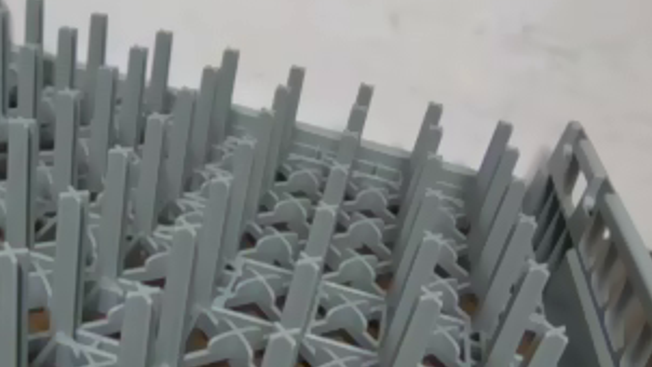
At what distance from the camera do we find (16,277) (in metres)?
0.249

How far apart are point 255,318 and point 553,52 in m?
0.334

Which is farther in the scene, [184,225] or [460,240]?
[460,240]

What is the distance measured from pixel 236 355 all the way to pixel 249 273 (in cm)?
7.7

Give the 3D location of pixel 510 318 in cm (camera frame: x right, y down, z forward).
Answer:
(9.3, 6.9, 35.6)

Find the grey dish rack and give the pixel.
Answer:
[195,337]

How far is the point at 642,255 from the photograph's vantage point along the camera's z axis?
35.2 cm

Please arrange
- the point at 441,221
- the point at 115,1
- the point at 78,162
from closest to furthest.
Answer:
1. the point at 78,162
2. the point at 441,221
3. the point at 115,1

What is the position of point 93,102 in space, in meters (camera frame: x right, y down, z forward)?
(-0.176, -0.061, 0.528)

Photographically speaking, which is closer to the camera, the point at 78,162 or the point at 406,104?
the point at 78,162

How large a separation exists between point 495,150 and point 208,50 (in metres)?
0.252

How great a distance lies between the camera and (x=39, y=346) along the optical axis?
0.312m

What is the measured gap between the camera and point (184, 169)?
49.0cm

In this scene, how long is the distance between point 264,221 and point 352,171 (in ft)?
0.421

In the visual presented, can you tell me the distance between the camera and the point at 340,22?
58.2cm

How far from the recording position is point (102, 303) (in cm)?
35.7

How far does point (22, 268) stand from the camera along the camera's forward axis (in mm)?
252

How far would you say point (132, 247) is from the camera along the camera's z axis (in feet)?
1.339
